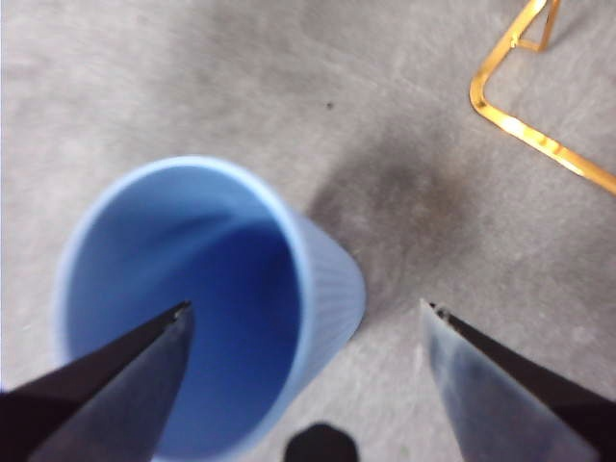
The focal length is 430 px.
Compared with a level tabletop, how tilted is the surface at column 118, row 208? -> roughly 80°
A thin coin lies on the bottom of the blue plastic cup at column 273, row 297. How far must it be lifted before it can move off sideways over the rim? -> roughly 10.3 centimetres
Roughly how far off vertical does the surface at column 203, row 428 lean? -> roughly 8°
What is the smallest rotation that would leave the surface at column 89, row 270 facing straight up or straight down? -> roughly 76°
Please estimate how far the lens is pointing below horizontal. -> roughly 68°
